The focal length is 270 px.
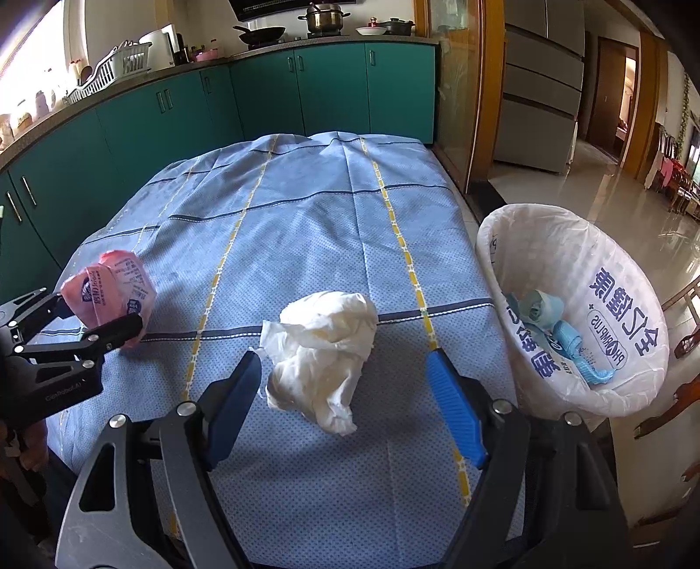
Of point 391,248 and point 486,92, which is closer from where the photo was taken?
point 391,248

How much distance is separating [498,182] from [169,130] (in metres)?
1.722

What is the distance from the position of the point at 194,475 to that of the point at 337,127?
5.991 ft

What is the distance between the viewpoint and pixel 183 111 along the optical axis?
87.2 cm

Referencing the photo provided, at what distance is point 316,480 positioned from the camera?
0.109 meters

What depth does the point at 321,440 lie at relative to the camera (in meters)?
0.122

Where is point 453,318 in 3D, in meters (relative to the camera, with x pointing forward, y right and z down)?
(0.169, 0.072, 0.023)

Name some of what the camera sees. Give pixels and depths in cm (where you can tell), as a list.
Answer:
- white printed bag (613, 307)
- wrapper (112, 293)
- crumpled white tissue (324, 350): 11.1 cm

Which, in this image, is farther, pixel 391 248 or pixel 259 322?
pixel 391 248

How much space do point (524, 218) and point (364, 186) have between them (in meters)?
0.207

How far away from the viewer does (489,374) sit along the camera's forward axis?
139 millimetres

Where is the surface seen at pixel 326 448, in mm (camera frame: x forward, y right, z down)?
(120, -10, 84)

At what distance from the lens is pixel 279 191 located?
302mm

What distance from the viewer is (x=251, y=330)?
6.77 inches

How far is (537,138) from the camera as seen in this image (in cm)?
127.6

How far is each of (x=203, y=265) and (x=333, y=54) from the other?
163.0 cm

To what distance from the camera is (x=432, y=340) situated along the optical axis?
0.160 m

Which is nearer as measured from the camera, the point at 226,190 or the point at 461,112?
the point at 226,190
